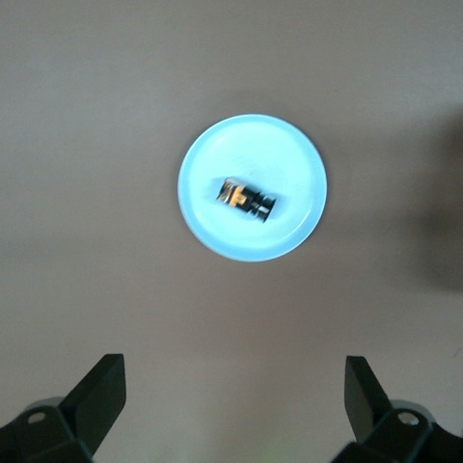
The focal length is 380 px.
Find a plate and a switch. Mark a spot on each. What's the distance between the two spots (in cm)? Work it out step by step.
Plate: pixel (199, 160), depth ~ 46.9 cm
Switch: pixel (247, 199), depth ~ 45.5 cm
Offset across the image ~ 7.9 cm
Depth offset = 46.9 - 45.5 = 1.4 cm
Straight-line distance = sqrt(offset across the image**2 + depth offset**2) = sqrt(7.9**2 + 1.4**2) = 8.0 cm
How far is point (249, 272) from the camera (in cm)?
52.3
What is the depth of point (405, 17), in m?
0.431
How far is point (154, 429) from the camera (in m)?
0.602
